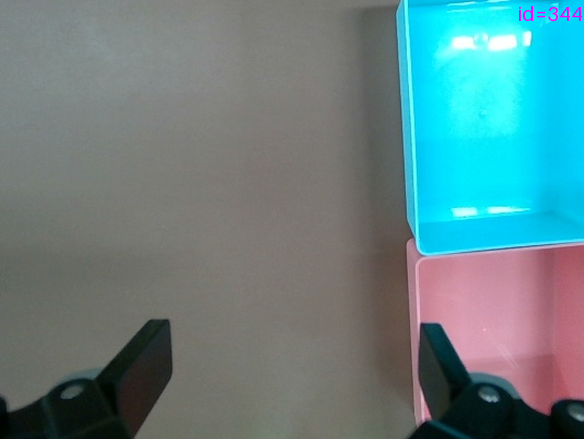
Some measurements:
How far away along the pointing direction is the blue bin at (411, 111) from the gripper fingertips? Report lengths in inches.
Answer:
Roughly 13.1 in.
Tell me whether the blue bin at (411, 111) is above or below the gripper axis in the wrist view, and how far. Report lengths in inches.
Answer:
3.9 in up.
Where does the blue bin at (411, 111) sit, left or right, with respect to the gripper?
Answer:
Right.
